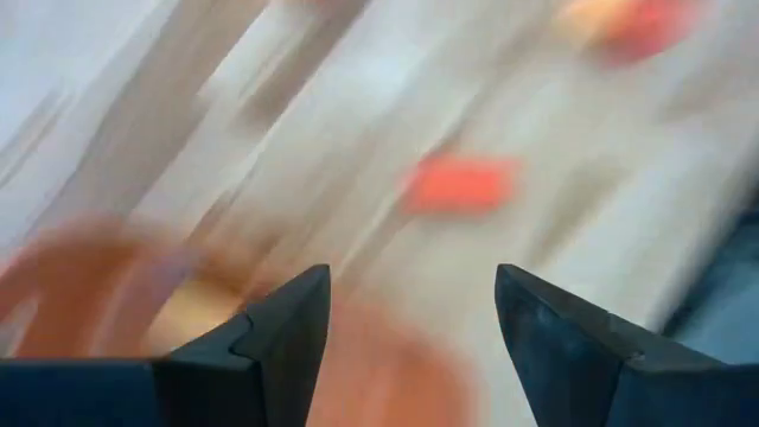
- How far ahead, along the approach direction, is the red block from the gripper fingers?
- about 5.6 in
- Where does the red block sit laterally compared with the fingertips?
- right: 1.6 in
